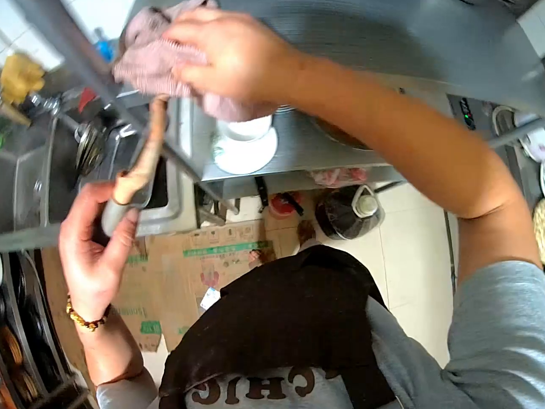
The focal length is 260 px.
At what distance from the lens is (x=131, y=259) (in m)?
1.35

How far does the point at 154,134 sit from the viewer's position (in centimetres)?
15.1

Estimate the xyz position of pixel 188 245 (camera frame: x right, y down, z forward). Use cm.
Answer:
(-46.3, 22.2, 137.0)

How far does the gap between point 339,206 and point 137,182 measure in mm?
990

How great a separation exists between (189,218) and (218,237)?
0.74 metres

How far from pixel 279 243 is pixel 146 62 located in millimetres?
1264

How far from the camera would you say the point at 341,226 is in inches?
43.42

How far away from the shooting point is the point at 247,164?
59.8cm

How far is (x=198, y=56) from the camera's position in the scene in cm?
18.4

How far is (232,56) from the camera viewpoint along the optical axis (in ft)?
0.55

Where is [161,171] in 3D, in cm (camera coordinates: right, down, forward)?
(-31.0, -9.2, 67.2)

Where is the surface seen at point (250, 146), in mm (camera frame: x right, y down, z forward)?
(-53, -135, 601)

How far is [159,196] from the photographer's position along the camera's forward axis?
66.1 centimetres

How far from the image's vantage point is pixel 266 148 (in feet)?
1.96

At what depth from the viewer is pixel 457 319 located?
14.9cm
